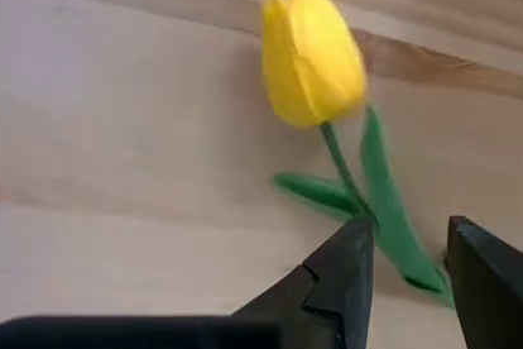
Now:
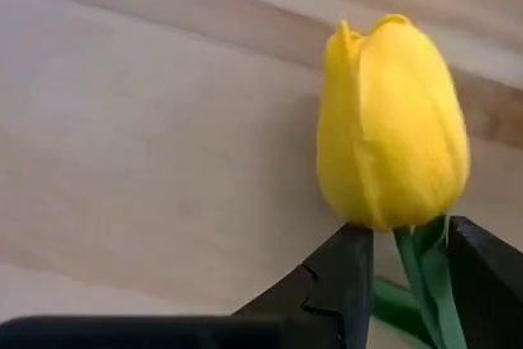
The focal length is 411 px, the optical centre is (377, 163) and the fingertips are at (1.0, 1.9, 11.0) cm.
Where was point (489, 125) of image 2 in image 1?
[367, 63]
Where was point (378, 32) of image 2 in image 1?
out of view
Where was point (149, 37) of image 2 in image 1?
[118, 15]
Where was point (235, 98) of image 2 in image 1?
[190, 56]
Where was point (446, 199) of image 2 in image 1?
[354, 91]
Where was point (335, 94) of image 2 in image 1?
[273, 33]
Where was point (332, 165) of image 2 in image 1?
[278, 80]
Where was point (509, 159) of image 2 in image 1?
[384, 86]
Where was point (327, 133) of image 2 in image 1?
[272, 59]
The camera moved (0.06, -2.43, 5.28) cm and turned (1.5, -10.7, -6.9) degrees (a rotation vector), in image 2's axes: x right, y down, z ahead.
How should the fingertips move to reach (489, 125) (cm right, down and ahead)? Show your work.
In image 1: (367, 63)
Lens distortion: small
Without the rotation = (367, 63) rotated by (-1.5, 10.7, 6.9) degrees = (456, 77)
Disparity in y = 77 - 125 = -48 px
Pixels from centre = 77 - 163 = -86 px
Depth = (focal length × move down - pixels from centre × move ahead) / disparity = (411 × (-2.43) - (-86) × 5.28) / (-48) = (-998.73 - (-454.08)) / (-48) = -544.65 / (-48) = 11.3 cm
Right of the camera = (x - centre x) × depth / focal length = (489 - 377) × 11.3 / 411 = 3.1 cm
Down from the camera = (y - centre y) × depth / focal length = (125 - 163) × 11.3 / 411 = -1.0 cm
From the fingertips = (right, down, depth) - fingertips = (3.1, -1.0, 11.3) - (1.0, 1.9, 11.0) = (2.1, -2.9, 0.3) cm
Would closing now pinch that exact spot? no
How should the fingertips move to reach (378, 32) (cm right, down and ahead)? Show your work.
In image 1: out of view, so can't triangulate
Estimated depth ≈ 9.0 cm
Right of the camera = (x - centre x) × depth / focal length = (378 - 377) × 9.0 / 411 = 0.0 cm
Down from the camera = (y - centre y) × depth / focal length = (32 - 163) × 9.0 / 411 = -2.9 cm
From the fingertips = (right, down, depth) - fingertips = (0.0, -2.9, 9.0) - (1.0, 1.9, 11.0) = (-1.0, -4.8, -2.0) cm
Would closing now pinch that exact spot? no
